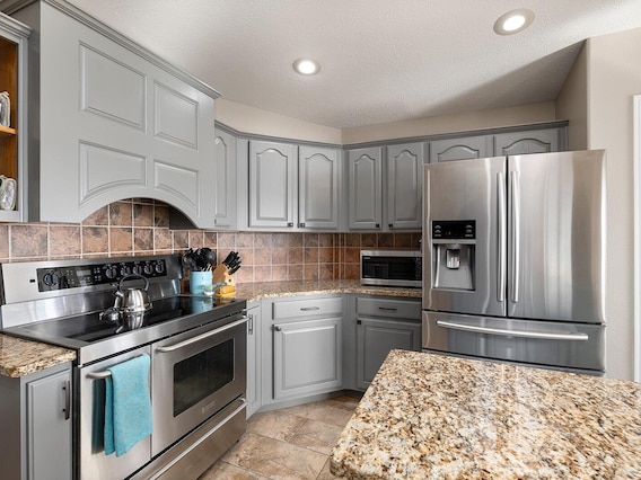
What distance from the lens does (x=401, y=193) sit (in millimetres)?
2898

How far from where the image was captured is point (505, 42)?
6.48 feet

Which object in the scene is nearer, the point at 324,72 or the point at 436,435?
the point at 436,435

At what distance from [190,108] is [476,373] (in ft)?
6.68

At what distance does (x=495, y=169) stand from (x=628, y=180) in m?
0.67

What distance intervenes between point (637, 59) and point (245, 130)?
2.59m

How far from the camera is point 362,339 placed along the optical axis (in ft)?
8.87

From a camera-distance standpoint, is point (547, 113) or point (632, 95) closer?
point (632, 95)

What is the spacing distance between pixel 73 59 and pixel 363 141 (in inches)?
94.4

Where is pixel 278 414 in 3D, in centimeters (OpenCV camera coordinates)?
(-32, 129, 253)

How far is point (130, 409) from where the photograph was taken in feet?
4.40

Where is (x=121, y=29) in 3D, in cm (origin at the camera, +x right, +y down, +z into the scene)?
(-108, -114, 184)

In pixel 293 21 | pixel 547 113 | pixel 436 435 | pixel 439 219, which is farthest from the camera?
pixel 547 113

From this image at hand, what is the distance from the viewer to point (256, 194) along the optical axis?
2770 mm

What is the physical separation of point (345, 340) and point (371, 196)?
4.10 feet

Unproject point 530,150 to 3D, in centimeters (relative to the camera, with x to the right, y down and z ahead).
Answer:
(156, -66, 255)

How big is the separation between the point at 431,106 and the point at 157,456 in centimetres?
302

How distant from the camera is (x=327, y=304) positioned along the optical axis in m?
2.70

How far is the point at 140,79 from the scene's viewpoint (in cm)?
174

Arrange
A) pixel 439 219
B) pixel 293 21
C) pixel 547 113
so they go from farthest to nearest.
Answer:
pixel 547 113 → pixel 439 219 → pixel 293 21

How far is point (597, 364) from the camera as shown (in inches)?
74.0

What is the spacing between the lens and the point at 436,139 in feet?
9.19

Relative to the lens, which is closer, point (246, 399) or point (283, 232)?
point (246, 399)
